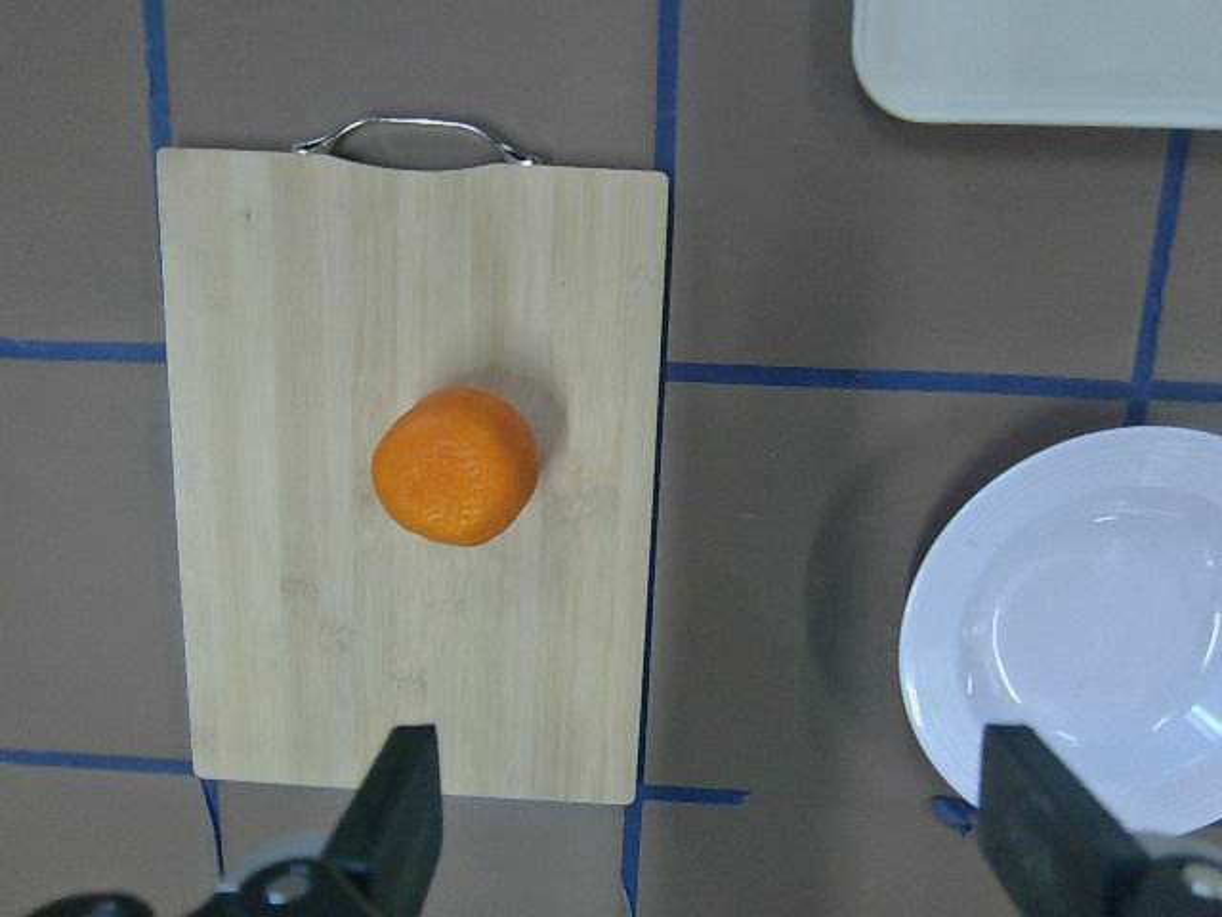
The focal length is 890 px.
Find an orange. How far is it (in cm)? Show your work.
Location: (455, 469)
Edges: (410, 531), (507, 401)
Size in the image = √((507 − 410)² + (531 − 401)²) = 162 px
Physical size ≈ 7.4 cm
Distance = focal length × physical size / size in the image = 890 × 7.4 / 162 = 40.7 cm
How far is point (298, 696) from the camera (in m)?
0.477
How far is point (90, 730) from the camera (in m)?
0.501
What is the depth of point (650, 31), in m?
0.411
